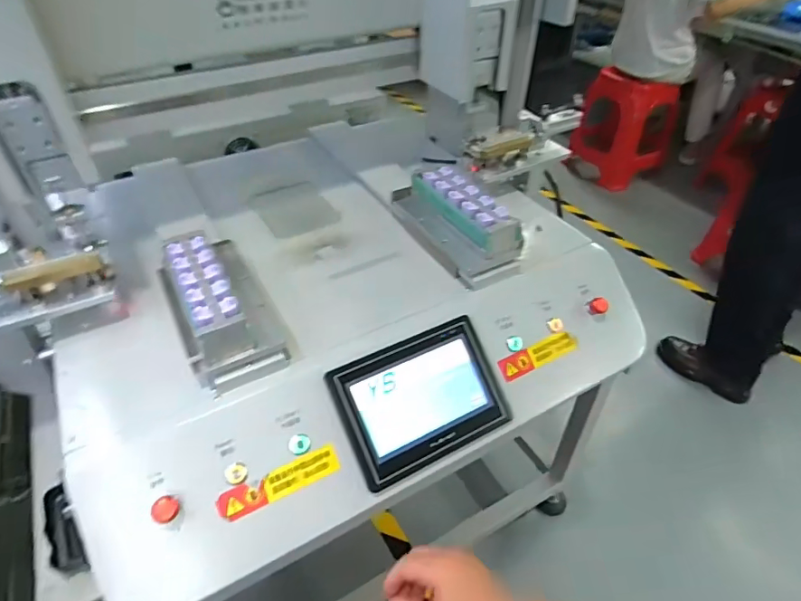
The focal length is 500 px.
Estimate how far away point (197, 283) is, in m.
0.568
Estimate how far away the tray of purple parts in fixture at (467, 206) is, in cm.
70.6
